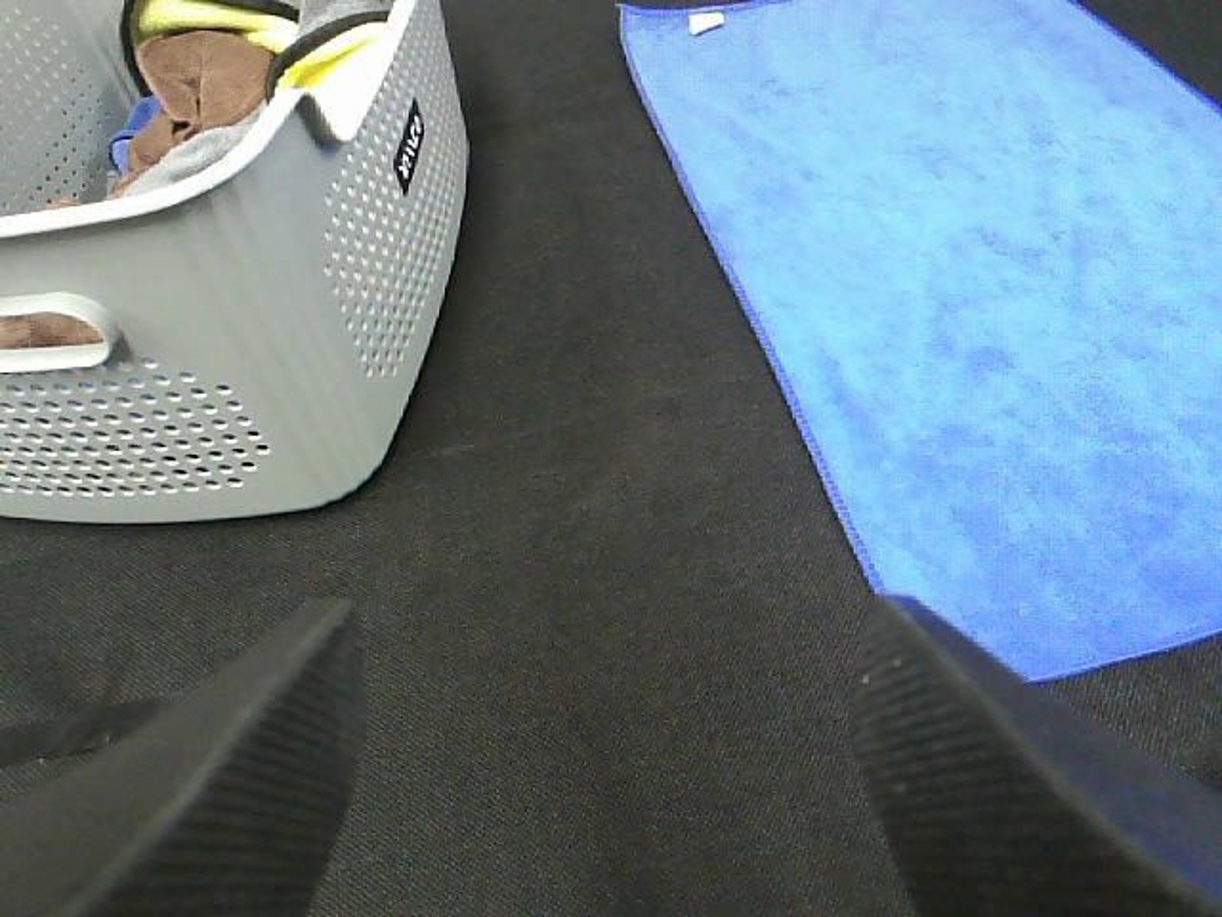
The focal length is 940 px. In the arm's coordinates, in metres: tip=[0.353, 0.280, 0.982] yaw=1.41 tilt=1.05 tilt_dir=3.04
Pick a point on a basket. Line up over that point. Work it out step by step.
Basket: pixel (251, 365)
Where the gripper would land: below the picture
Offset right in the picture ≈ -0.153 m
Offset up in the picture ≈ 0.200 m
Picture right, in the arm's axes = (cos(yaw), sin(yaw)) = (cos(1.41), sin(1.41)) = (0.160, 0.987)
Picture up, in the arm's axes = (-sin(yaw), cos(yaw)) = (-0.987, 0.160)
Move = offset right × picture right + offset up × picture up = -0.153 × (0.160, 0.987) + 0.200 × (-0.987, 0.160) = (-0.222, -0.119) m
Goal = tip + move = (0.353, 0.280) + (-0.222, -0.119) = (0.131, 0.161) m
Length of the move = √((-0.222)² + (-0.119)²) = 0.252 m
Lined up to begin with (within 0.02 m)? 0.252 ≥ 0.02, so no
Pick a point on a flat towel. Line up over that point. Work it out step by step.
Flat towel: pixel (955, 287)
Where the gripper would land: below the picture
Offset right in the picture ≈ 0.169 m
Offset up in the picture ≈ 0.325 m
Picture right, in the arm's axes = (cos(yaw), sin(yaw)) = (cos(1.41), sin(1.41)) = (0.160, 0.987)
Picture up, in the arm's axes = (-sin(yaw), cos(yaw)) = (-0.987, 0.160)
Move = offset right × picture right + offset up × picture up = 0.169 × (0.160, 0.987) + 0.325 × (-0.987, 0.160) = (-0.294, 0.219) m
Goal = tip + move = (0.353, 0.280) + (-0.294, 0.219) = (0.059, 0.499) m
Length of the move = √((-0.294)² + 0.219²) = 0.367 m
Lined up to begin with (within 0.02 m)? 0.367 ≥ 0.02, so no
